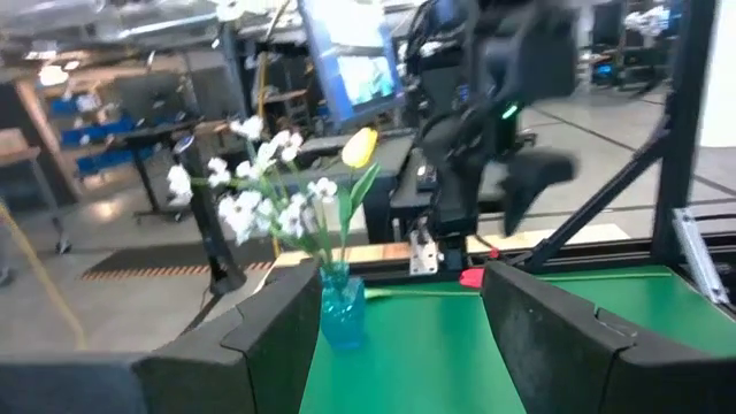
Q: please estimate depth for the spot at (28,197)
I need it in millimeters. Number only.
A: 3420
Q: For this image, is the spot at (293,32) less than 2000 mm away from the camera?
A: yes
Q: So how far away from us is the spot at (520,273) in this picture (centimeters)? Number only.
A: 9.4
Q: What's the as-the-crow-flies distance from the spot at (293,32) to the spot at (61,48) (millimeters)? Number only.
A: 4589
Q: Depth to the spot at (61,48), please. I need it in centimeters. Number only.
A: 408.4
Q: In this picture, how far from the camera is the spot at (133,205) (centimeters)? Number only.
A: 446.3
